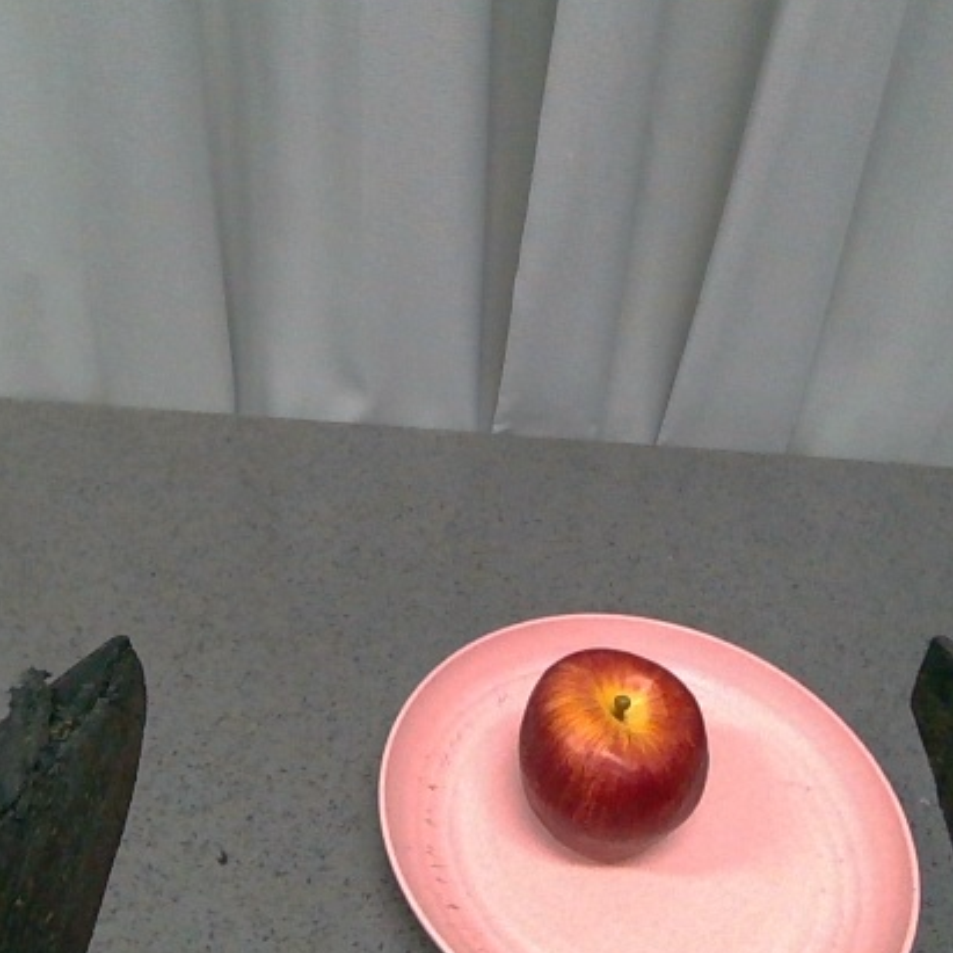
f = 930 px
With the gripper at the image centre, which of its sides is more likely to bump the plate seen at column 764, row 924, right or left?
Right.

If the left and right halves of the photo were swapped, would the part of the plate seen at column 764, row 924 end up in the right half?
No.

